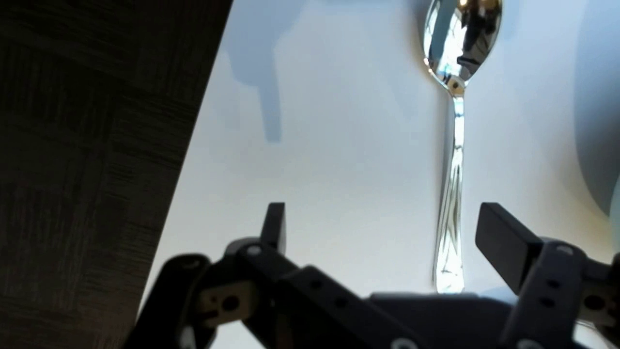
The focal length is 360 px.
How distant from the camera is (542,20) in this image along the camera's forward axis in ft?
0.570

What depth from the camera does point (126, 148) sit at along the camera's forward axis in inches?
30.59

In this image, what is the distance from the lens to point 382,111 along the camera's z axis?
18.2 cm

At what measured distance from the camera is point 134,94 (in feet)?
2.450

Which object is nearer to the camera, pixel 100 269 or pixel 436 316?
pixel 436 316

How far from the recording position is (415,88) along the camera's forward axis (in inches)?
7.07

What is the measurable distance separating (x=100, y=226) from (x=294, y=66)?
32.69 inches

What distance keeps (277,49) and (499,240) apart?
0.420ft

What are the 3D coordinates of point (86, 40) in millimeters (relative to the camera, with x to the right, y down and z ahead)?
(-453, -269, 713)

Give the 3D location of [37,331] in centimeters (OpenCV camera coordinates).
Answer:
(-69.0, 39.1, 89.4)

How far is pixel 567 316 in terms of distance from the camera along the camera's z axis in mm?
80

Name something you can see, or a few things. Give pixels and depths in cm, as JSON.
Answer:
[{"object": "spoon", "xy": [455, 160], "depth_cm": 19.1}]

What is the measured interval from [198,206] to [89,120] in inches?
28.10

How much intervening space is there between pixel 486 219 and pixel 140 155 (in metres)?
0.780

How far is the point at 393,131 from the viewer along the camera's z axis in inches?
7.30

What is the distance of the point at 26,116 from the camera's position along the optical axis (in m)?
0.747

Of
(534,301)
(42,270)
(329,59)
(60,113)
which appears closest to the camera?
(534,301)

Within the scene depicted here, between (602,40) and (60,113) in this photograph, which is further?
(60,113)
